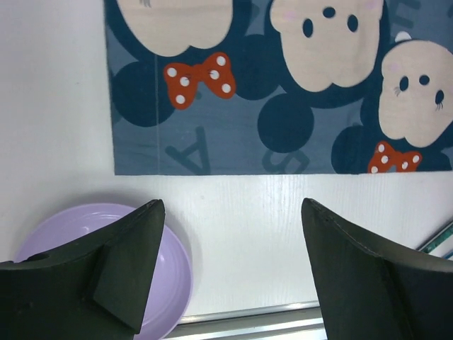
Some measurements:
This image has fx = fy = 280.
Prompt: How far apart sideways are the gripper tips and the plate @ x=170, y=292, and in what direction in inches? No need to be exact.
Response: left: 3 inches

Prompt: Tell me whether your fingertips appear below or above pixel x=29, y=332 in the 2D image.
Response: above

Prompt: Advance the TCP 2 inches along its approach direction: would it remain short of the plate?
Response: no

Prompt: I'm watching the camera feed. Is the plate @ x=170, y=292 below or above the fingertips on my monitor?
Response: below

